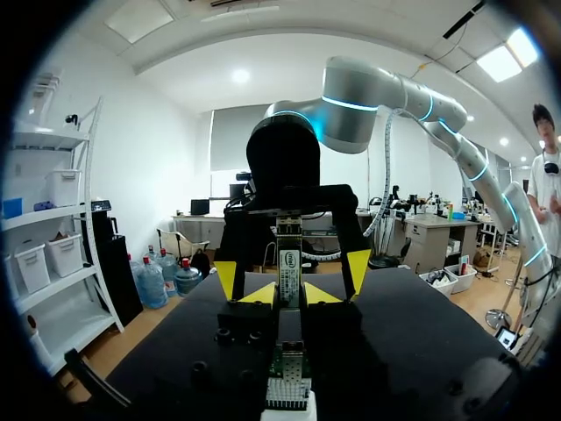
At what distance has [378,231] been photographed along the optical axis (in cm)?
238.7

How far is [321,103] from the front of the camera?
262 mm

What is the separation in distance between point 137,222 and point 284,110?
2291 mm

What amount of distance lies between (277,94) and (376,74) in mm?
2811

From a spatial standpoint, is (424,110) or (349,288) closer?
(349,288)

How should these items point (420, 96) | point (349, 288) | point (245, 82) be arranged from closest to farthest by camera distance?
1. point (349, 288)
2. point (420, 96)
3. point (245, 82)

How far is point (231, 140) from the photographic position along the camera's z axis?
289.3 cm

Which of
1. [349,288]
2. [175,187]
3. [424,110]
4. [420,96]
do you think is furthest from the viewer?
[175,187]

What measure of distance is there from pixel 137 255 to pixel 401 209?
318.2 centimetres

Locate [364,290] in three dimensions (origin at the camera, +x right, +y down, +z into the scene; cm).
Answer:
(20.3, 20.7, 44.1)

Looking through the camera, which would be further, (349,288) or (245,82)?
(245,82)

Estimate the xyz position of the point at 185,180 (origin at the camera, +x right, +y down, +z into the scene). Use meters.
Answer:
(-1.746, -0.575, 2.714)

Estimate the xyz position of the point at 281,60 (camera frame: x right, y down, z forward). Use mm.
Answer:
(-87, -1783, 1593)

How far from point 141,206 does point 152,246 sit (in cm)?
53.4

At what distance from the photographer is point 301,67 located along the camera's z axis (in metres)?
1.72

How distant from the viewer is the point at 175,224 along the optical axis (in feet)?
8.10

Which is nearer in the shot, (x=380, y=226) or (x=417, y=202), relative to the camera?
(x=417, y=202)

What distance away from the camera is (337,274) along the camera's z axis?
0.57 metres

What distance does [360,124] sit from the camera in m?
0.25

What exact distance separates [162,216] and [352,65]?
107.57 inches

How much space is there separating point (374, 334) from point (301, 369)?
25.0cm

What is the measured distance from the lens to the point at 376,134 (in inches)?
107.71

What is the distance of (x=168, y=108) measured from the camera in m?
1.99
